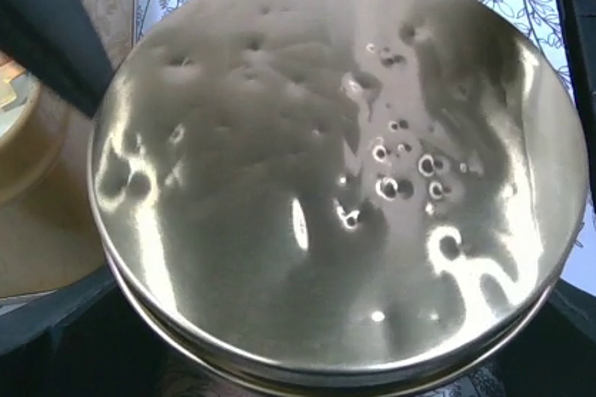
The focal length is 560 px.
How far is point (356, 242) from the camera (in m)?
0.081
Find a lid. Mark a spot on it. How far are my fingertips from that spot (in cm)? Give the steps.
Where the fingertips would meet: at (329, 256), depth ≈ 14.9 cm
Lid: at (338, 160), depth ≈ 8.8 cm
Forward = object depth - fingertip depth = 8.8 - 14.9 = -6.1 cm
Right of the fingertips ≈ 0.2 cm
Down from the fingertips ≈ -2.2 cm
Straight-line distance = √(forward² + right² + down²) = √((-6.1)² + 0.2² + (-2.2)²) = 6.5 cm
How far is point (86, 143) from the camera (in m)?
0.131
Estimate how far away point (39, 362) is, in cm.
8.0
